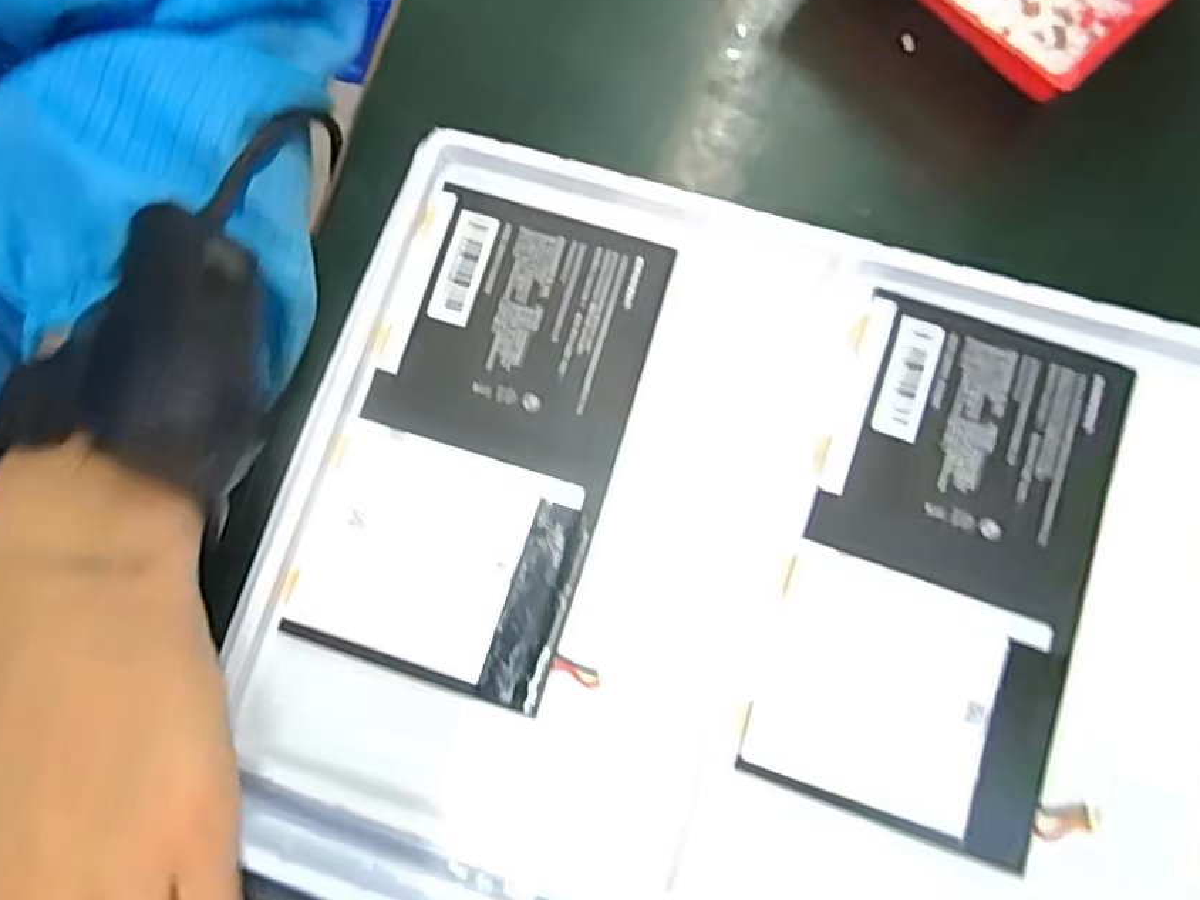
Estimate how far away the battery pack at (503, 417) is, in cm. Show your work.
Opposite edges: (553, 213), (406, 673)
Real span: about 17.0 cm
Span in the image = sqrt((553 - 406)^2 + (673 - 213)^2) = 483 px
Focal length: about 840 px
Depth = focal length * real span / span in the image = 840 * 17.0 / 483 = 29.6 cm
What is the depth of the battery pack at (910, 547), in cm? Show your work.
Opposite edges: (1019, 331), (872, 819)
Real span: about 17.0 cm
Span in the image = sqrt((1019 - 872)^2 + (819 - 331)^2) = 510 px
Depth = focal length * real span / span in the image = 840 * 17.0 / 510 = 28.0 cm
